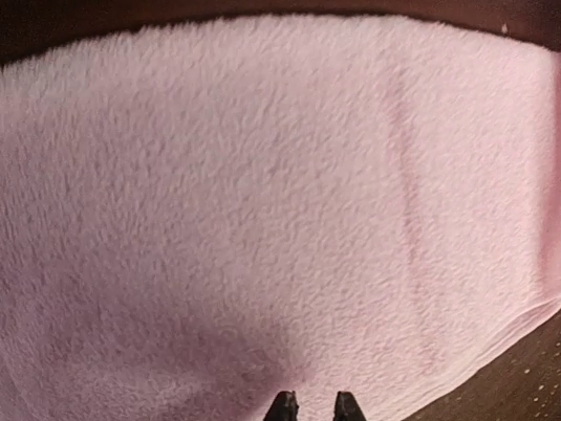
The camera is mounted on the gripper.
Quick check: how far is pixel column 33, row 345 from pixel column 25, row 349 in centimetres? 0.3 centimeters
Pixel column 48, row 199 nearer to the lens than pixel column 292, row 358? Reply YES or NO. YES
How far is pixel column 167, row 306 from where the picture was taken in centimetres? 9.3 centimeters
